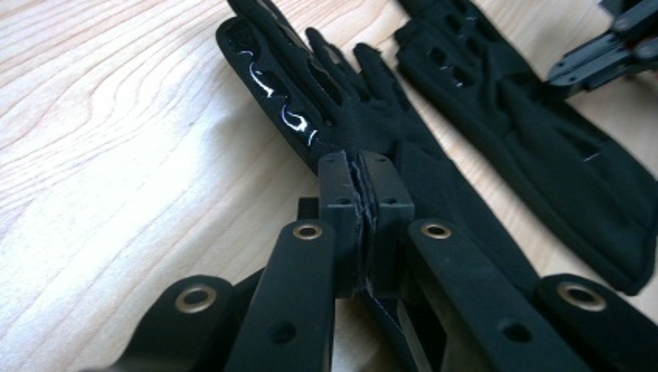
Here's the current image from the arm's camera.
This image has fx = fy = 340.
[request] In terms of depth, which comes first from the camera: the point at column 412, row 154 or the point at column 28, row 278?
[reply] The point at column 28, row 278
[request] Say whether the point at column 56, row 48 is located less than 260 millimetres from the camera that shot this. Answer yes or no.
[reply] Yes
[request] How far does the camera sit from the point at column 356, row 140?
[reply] Approx. 146 millimetres
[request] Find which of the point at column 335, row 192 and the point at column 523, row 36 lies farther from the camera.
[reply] The point at column 523, row 36
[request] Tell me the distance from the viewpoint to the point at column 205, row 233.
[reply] Approx. 126 millimetres
